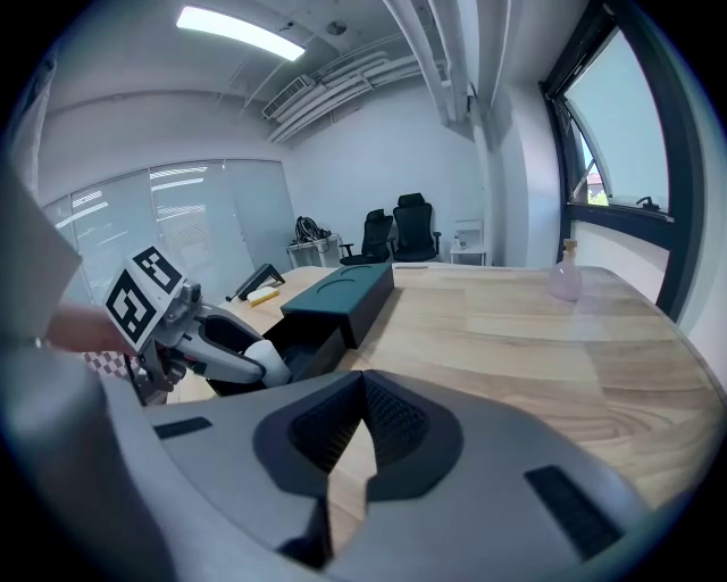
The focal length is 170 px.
Tell me the distance from the viewpoint to point column 216, row 283. I need it in metres. Leave out the unit.
Answer: 2.02
i need the depth for point column 245, row 163
I need it in metres. Leave out the unit.
Answer: 2.12
depth of point column 409, row 132
I need it in metres. Leave out the unit.
Answer: 1.80
Point column 334, row 362 or point column 487, row 302, farther from camera?
Answer: point column 487, row 302
Checking: how far is point column 304, row 173 from my camera right now in metres? Leave out the unit.
Answer: 2.71
how far away is point column 494, row 272 from the camera in this shot
I need it in metres. Leave out the unit.
Answer: 0.41
